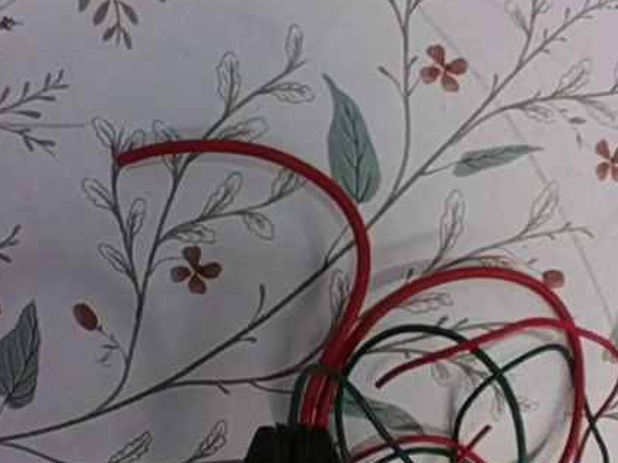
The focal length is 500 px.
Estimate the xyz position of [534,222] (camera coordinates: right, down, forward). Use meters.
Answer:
(0.065, -0.002, 0.134)

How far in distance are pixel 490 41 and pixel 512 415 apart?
0.111 meters

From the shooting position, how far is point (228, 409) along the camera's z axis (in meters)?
0.126

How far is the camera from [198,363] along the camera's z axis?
0.126 meters

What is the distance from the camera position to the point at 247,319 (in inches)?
4.99

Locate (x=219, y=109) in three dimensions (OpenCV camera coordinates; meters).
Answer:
(-0.023, -0.032, 0.125)

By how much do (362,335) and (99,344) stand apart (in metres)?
0.070

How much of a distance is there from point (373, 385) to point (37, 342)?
93mm

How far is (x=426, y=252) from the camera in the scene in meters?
0.131

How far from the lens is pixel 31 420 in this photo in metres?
0.121

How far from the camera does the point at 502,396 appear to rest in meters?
0.134

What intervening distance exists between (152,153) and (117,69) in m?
0.029

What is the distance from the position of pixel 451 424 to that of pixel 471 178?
7.0cm

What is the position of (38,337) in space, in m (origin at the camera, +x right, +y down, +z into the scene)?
(-0.074, 0.030, 0.121)

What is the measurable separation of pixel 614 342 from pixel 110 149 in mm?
162

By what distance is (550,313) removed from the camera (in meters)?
0.135

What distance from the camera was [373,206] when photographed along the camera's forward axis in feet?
0.424

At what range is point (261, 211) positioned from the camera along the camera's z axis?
127 millimetres
